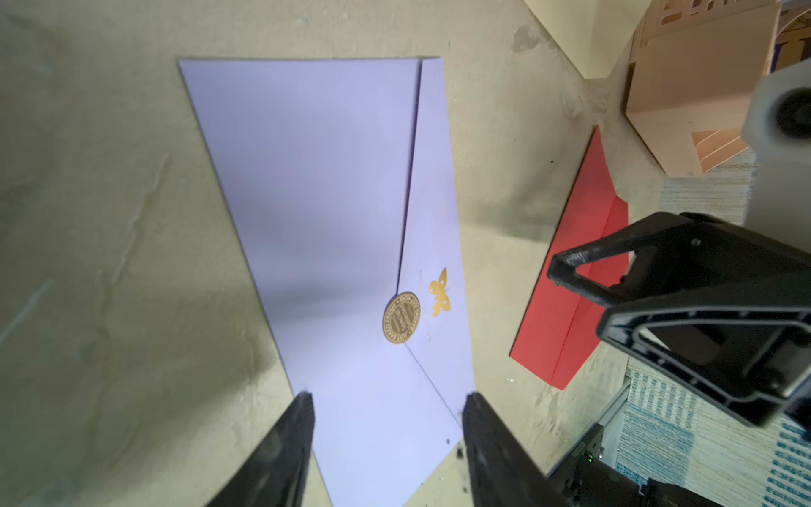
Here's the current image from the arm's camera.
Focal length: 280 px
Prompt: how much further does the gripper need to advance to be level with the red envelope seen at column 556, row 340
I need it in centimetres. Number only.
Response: 15.3

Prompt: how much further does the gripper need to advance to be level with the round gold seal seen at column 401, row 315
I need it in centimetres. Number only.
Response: 5.3

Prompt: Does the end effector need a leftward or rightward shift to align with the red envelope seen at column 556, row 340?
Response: right

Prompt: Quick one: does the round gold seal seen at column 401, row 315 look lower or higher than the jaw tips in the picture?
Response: higher

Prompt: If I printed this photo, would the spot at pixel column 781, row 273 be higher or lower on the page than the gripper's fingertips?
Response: higher

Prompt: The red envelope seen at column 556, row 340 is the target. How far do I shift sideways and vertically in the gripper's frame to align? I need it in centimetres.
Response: right by 16.6 and down by 12.1

